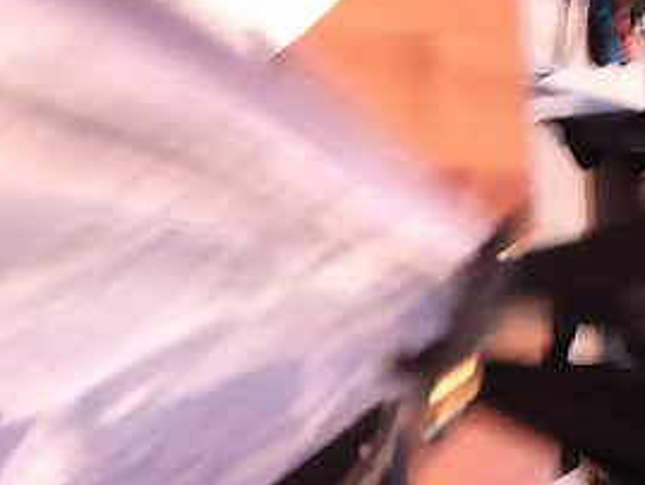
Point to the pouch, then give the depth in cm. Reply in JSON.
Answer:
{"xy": [17, 205], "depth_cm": 12.7}

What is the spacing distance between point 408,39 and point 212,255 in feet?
0.751

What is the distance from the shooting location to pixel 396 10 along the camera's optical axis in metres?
0.355

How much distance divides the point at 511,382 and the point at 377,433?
0.081m

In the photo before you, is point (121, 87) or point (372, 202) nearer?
point (121, 87)

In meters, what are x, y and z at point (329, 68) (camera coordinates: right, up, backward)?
(0.002, 0.051, -0.317)

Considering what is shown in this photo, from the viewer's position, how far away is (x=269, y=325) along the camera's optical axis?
173mm

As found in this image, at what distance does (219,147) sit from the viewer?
12.4cm

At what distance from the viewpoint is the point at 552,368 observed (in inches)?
7.71

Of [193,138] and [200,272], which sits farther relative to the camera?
[200,272]

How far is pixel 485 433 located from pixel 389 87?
13.5 cm

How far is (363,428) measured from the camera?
12.4 cm

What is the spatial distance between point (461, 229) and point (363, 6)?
189 mm

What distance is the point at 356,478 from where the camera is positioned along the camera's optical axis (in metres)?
0.111

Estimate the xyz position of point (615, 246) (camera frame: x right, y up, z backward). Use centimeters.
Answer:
(5.5, -0.1, -20.0)

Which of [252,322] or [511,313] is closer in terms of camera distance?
[252,322]

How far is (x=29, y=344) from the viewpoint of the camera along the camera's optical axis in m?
0.155

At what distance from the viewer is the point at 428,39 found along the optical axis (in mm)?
374
